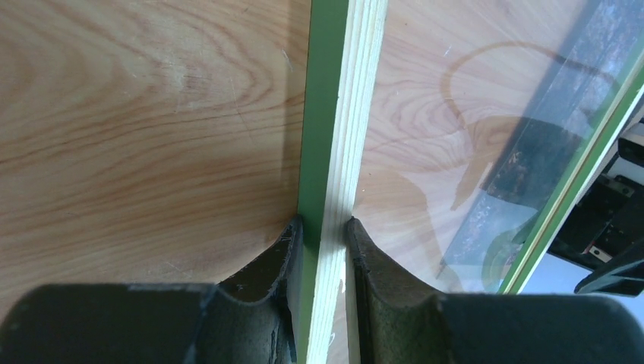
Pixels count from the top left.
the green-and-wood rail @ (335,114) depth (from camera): 119 mm
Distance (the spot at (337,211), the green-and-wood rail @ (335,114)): 43 mm
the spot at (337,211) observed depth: 141 mm
